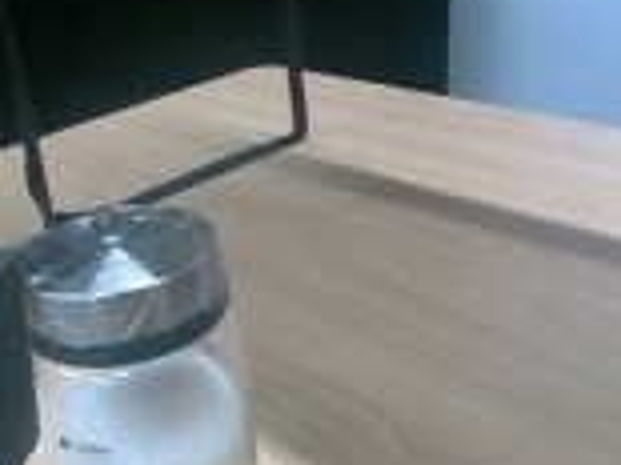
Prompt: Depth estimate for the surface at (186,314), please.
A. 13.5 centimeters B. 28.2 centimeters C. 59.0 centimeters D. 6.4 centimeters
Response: B

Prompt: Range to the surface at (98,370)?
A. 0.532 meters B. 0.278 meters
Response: B

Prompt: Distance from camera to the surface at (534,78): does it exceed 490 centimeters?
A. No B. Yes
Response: A

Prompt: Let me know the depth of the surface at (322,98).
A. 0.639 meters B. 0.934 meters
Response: B

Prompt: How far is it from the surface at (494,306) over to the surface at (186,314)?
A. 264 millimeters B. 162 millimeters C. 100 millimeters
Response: A

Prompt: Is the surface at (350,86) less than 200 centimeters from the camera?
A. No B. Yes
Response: B

